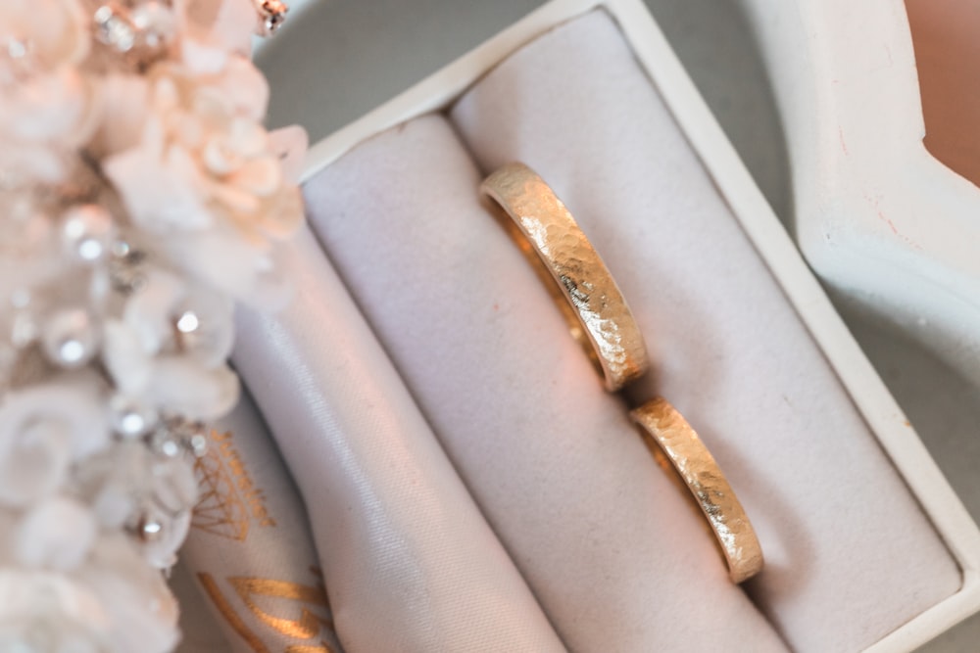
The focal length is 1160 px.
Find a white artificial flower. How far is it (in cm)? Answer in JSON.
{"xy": [173, 348], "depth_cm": 9.5}
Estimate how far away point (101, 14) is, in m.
0.098
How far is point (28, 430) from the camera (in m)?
0.092
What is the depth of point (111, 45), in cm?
9.8
